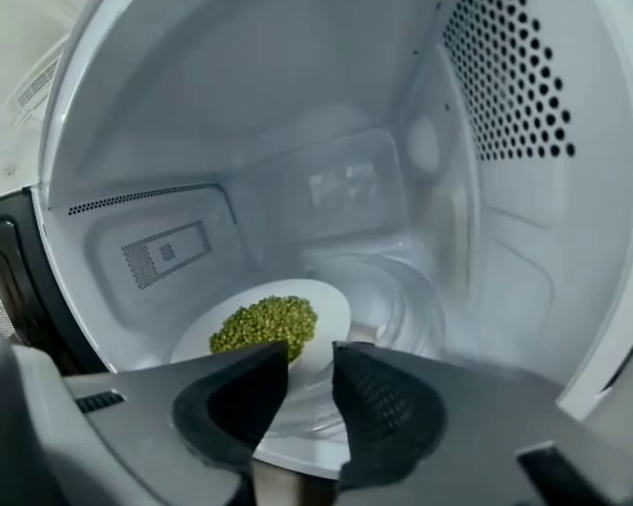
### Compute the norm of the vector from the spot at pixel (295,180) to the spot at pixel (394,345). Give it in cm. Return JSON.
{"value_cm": 23.8}

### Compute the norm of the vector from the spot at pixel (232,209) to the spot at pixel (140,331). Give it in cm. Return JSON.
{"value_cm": 22.8}

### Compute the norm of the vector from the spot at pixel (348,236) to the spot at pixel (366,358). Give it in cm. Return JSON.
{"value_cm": 22.5}

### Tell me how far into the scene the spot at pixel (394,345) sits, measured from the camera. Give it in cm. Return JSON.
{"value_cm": 12.4}

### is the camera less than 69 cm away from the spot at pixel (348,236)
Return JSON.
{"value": true}

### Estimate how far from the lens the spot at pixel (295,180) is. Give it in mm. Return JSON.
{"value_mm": 269}

